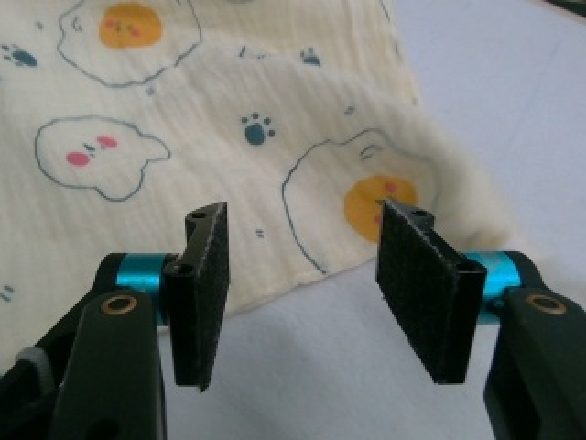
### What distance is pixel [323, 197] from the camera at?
17.9 cm

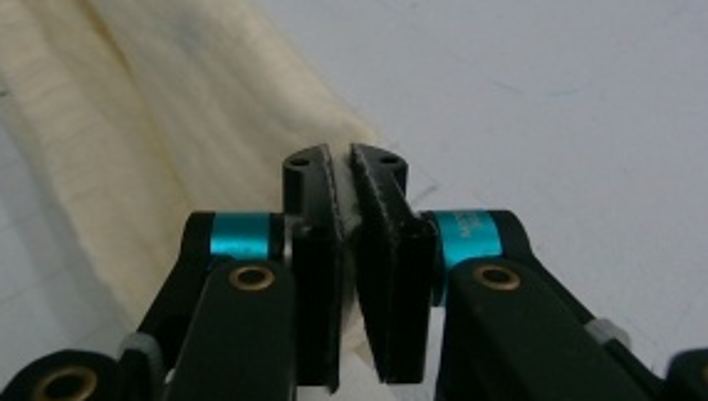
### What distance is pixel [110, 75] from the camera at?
16.6 cm

